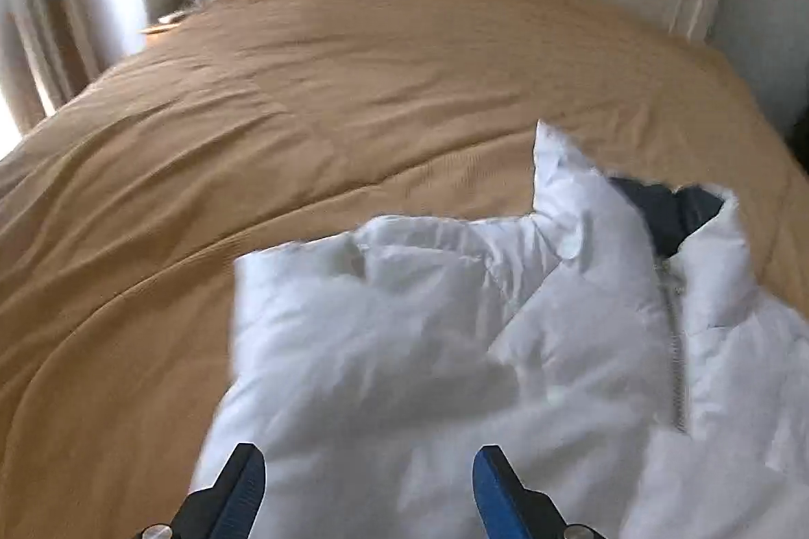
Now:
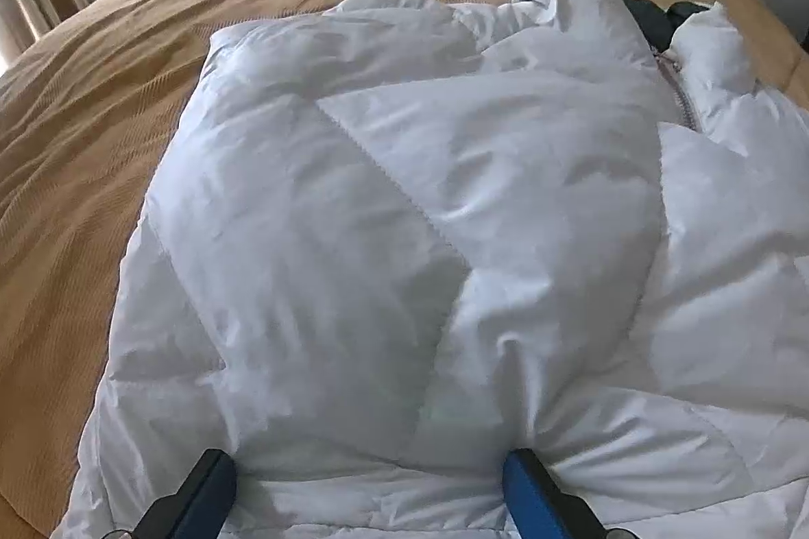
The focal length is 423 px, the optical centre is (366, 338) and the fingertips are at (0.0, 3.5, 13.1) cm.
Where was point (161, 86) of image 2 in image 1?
[181, 277]
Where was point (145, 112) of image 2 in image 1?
[171, 305]
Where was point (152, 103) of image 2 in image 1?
[174, 299]
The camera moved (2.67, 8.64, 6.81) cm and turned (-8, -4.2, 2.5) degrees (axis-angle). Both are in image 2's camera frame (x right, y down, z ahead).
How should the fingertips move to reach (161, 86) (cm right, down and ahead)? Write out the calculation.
Same point in image 1: (181, 277)
Lens distortion: too large to triangulate
Depth ≈ 19.8 cm
Right of the camera ≈ -12.3 cm
Down from the camera ≈ -15.1 cm
From the fingertips = (right, down, depth) − fingertips = (-12.3, -15.1, 19.8) − (0.0, 3.5, 13.1) = (-12.3, -18.6, 6.7) cm
Between the fingers? no
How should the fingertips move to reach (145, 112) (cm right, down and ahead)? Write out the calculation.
Same point in image 1: (171, 305)
Lens distortion: too large to triangulate
Depth ≈ 18.8 cm
Right of the camera ≈ -12.4 cm
Down from the camera ≈ -12.7 cm
From the fingertips = (right, down, depth) − fingertips = (-12.4, -12.7, 18.8) − (0.0, 3.5, 13.1) = (-12.4, -16.2, 5.7) cm
Between the fingers? no
